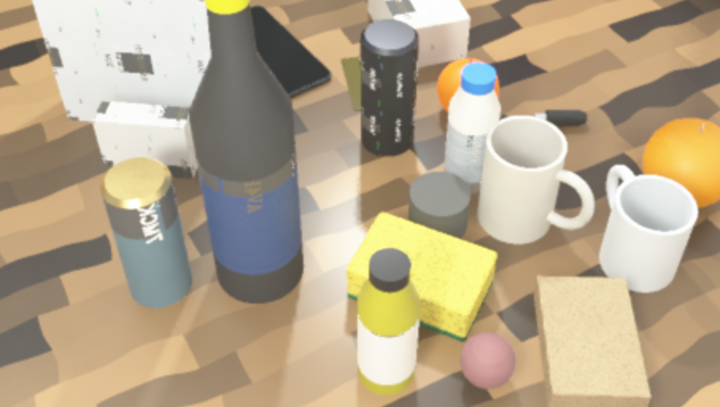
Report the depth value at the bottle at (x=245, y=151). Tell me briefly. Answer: 25.7 inches from the camera.
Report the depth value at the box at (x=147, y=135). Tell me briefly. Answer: 33.4 inches from the camera.
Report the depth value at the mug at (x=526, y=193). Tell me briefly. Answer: 30.7 inches from the camera.
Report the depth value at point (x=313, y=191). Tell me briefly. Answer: 34.4 inches from the camera.
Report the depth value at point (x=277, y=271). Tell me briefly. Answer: 30.0 inches from the camera.
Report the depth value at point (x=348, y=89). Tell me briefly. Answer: 38.2 inches from the camera.
